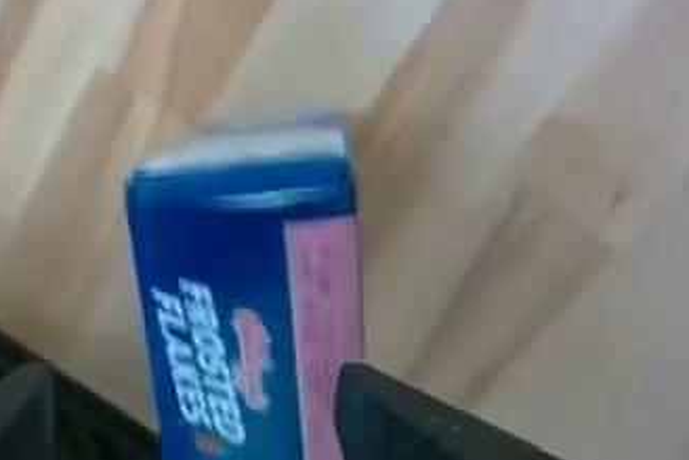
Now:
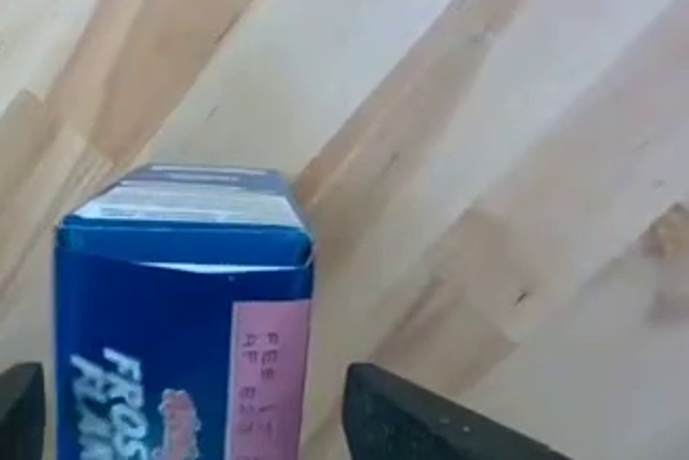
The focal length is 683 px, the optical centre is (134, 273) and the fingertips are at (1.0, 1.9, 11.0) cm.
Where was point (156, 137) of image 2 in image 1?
[225, 93]
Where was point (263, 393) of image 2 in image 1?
[322, 304]
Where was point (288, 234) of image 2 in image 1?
[330, 161]
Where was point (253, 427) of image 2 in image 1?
[317, 336]
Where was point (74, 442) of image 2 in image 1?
[166, 364]
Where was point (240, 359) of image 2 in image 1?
[298, 276]
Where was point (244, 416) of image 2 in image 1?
[308, 327]
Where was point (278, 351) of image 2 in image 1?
[331, 266]
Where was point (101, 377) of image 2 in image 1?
[180, 305]
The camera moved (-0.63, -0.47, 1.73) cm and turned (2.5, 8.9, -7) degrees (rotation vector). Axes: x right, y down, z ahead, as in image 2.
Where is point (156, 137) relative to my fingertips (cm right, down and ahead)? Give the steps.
Match in image 1: (225, 93)
Lens distortion: small
Corrected for the turn = (225, 93) rotated by (-2.5, -8.9, 7) degrees = (137, 132)
Shift in x = 137 - 156 = -19 px
Pixels from centre = 137 - 134 = 3 px
Depth = (focal length * move right - pixels from centre * move ahead) / shift = (683 * (-0.63) - 3 * 1.73) / (-19) = (-430.29 - 5.19) / (-19) = -435.48 / (-19) = 22.9 cm
Right of the camera = (x - centre x) * depth / focal length = (156 - 134) * 22.9 / 683 = 0.7 cm
Down from the camera = (y - centre y) * depth / focal length = (137 - 273) * 22.9 / 683 = -4.6 cm
Offset = (right, down, depth) - fingertips = (0.7, -4.6, 22.9) - (1.0, 1.9, 11.0) = (-0.3, -6.5, 11.9) cm
Between the fingers? no
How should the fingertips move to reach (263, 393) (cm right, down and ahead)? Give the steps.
Match in image 1: (322, 304)
Lens distortion: small
Corrected for the turn = (322, 304) rotated by (-2.5, -8.9, 7) degrees = (206, 348)
Shift in x = 206 - 263 = -57 px
Pixels from centre = 206 - 134 = 72 px
Depth = (focal length * move right - pixels from centre * move ahead) / shift = (683 * (-0.63) - 72 * 1.73) / (-57) = (-430.29 - 124.56) / (-57) = -554.85 / (-57) = 9.7 cm
Right of the camera = (x - centre x) * depth / focal length = (263 - 134) * 9.7 / 683 = 1.8 cm
Down from the camera = (y - centre y) * depth / focal length = (393 - 273) * 9.7 / 683 = 1.7 cm
Offset = (right, down, depth) - fingertips = (1.8, 1.7, 9.7) - (1.0, 1.9, 11.0) = (0.8, -0.2, -1.3) cm
Between the fingers? yes
